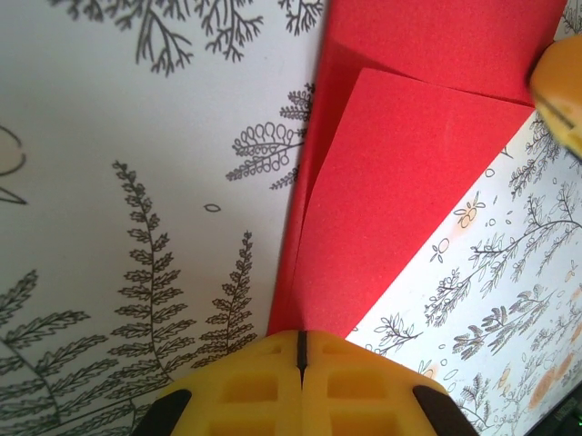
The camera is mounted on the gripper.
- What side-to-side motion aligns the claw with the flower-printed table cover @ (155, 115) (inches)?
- 1.0 inches left, more or less.
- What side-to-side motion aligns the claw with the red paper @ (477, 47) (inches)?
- 1.9 inches right, more or less.
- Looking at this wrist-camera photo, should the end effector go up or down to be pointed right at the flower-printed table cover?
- Go up.
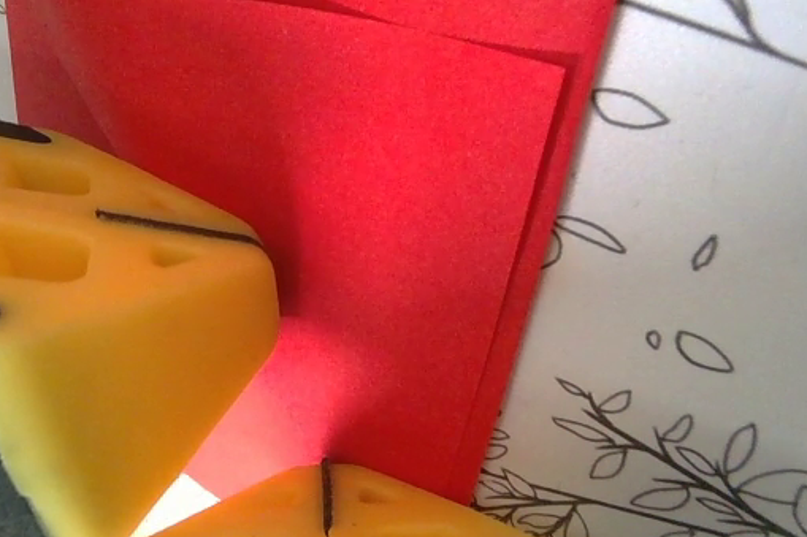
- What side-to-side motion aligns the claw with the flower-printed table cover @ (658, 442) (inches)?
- 1.3 inches right, more or less.
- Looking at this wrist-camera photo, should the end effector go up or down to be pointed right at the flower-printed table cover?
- Go up.
